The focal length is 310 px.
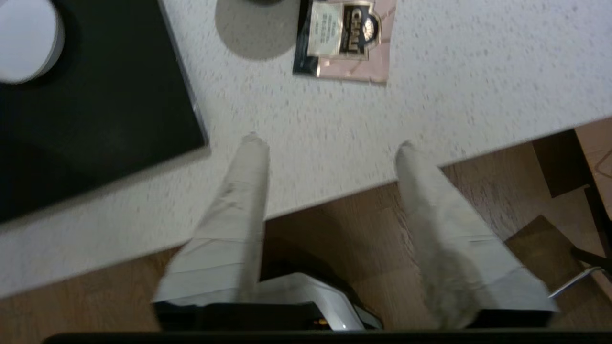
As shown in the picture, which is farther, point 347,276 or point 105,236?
point 347,276

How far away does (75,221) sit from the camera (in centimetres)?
30.5

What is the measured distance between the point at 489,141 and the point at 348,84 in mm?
136

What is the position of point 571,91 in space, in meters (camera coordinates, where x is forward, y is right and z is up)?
(0.263, 0.227, 0.070)

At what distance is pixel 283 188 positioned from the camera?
294mm

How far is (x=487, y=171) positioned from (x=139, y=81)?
1.106 metres

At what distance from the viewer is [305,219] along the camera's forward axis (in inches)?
44.27

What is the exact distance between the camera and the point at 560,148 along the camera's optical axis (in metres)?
1.041

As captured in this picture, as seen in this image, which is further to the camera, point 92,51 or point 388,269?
point 388,269

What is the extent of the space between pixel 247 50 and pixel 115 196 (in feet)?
0.635

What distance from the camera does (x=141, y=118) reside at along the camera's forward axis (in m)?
0.299

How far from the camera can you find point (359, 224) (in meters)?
1.112

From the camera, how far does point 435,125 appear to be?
27.7cm

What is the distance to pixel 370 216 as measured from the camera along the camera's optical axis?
110.7 cm

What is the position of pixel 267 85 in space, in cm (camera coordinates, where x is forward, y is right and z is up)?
(29.9, -3.9, 8.5)

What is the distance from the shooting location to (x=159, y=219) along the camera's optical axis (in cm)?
29.7

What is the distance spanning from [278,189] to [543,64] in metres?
0.258

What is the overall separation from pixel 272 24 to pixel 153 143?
16.3cm

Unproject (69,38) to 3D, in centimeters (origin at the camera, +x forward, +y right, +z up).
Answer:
(30.3, -23.5, 13.2)
